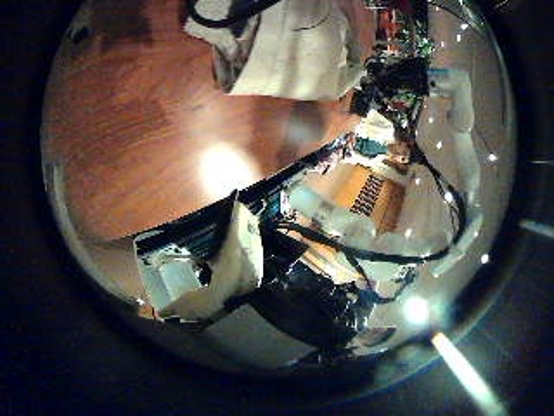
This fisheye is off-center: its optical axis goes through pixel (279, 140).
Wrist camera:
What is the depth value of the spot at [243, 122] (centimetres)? 17.6 cm
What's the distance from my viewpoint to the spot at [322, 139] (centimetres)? 37.6 cm
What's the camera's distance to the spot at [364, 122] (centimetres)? 101.3 cm
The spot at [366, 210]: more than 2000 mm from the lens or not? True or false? True
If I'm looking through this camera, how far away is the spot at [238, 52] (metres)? 0.119 m
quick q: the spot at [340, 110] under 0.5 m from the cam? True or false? True
